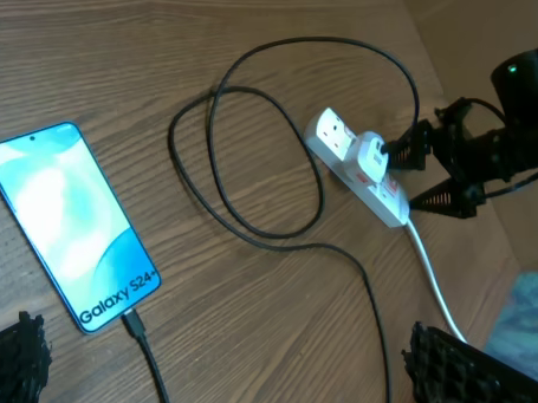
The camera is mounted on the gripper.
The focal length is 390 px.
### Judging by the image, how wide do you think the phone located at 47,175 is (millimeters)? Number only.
73

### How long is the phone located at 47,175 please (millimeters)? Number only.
156

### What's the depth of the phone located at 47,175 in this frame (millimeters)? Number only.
294

